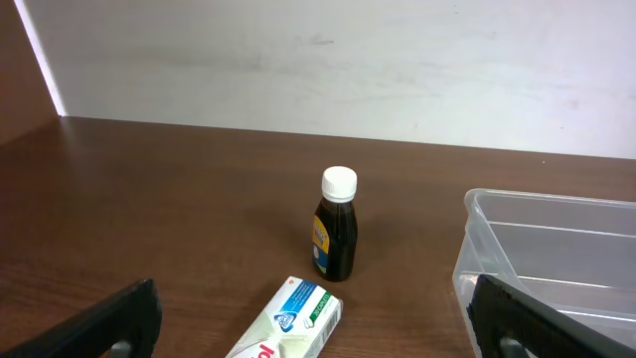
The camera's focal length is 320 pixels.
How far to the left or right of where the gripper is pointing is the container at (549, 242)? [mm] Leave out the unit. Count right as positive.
217

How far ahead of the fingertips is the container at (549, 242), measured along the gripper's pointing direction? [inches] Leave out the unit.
6.8

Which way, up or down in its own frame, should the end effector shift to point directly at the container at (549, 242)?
down

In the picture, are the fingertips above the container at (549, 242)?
no

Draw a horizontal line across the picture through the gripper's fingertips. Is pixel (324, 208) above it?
yes

